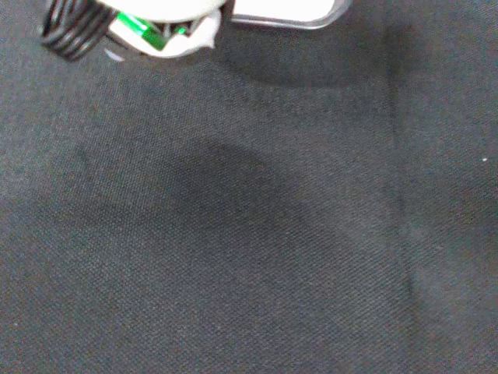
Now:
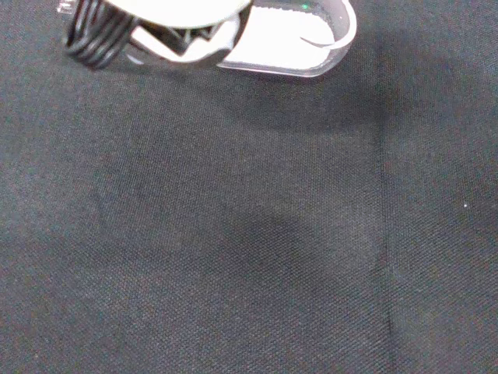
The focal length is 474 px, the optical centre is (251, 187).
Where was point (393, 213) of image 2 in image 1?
[408, 168]
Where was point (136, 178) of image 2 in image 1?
[126, 134]
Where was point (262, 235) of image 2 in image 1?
[267, 192]
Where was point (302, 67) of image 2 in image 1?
[305, 20]
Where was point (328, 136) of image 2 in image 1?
[335, 90]
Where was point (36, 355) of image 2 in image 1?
[15, 323]
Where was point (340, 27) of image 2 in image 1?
out of view
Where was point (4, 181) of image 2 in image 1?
out of view
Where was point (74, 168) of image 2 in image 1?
[57, 124]
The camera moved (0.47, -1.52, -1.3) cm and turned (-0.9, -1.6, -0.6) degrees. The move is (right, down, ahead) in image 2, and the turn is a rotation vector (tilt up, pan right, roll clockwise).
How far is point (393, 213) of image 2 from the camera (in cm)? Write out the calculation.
In image 1: (408, 168)
Lens distortion: small
With the camera's turn undone = (408, 168) rotated by (0.9, 1.6, 0.6) degrees = (423, 162)
Shift in y = 162 - 213 = -51 px
Pixels from centre = 162 - 187 = -25 px
Depth = (focal length * move down - pixels from centre * move ahead) / shift = (474 * (-1.52) - (-25) * (-1.3)) / (-51) = (-720.48 - 32.5) / (-51) = -752.98 / (-51) = 14.8 cm
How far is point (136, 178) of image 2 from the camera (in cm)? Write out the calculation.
In image 1: (126, 134)
Lens distortion: small
With the camera's turn undone = (126, 134) rotated by (0.9, 1.6, 0.6) degrees = (140, 126)
Shift in y = 126 - 178 = -52 px
Pixels from centre = 126 - 187 = -61 px
Depth = (focal length * move down - pixels from centre * move ahead) / shift = (474 * (-1.52) - (-61) * (-1.3)) / (-52) = (-720.48 - 79.3) / (-52) = -799.78 / (-52) = 15.4 cm
